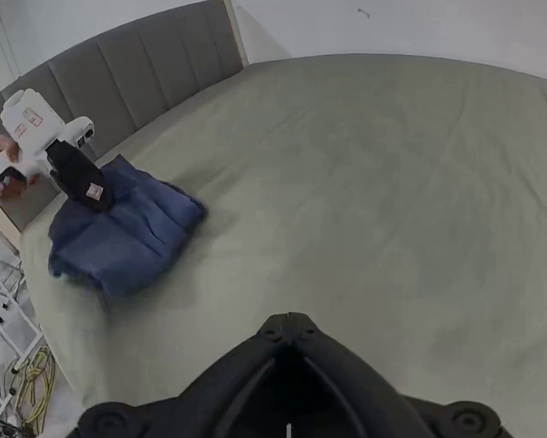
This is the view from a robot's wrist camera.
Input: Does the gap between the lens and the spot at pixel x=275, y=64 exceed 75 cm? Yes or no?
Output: Yes.
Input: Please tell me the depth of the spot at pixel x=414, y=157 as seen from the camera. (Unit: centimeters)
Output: About 31.4 cm from the camera.
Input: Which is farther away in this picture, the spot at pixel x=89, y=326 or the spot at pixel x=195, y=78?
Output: The spot at pixel x=195, y=78 is more distant.
